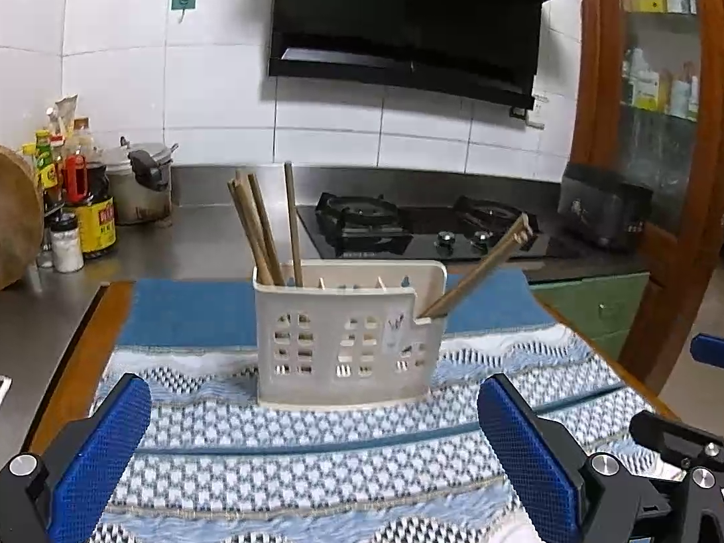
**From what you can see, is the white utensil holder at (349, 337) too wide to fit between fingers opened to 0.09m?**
yes

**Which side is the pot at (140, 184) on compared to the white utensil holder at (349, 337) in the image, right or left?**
left

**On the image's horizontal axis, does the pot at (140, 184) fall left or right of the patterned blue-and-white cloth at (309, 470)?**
left

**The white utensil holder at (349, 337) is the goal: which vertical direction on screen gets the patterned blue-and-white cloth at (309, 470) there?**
up

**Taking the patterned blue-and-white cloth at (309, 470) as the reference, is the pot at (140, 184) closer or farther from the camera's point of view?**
farther

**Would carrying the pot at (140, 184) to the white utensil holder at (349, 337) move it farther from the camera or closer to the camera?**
closer

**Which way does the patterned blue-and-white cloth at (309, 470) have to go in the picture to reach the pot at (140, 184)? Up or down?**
up

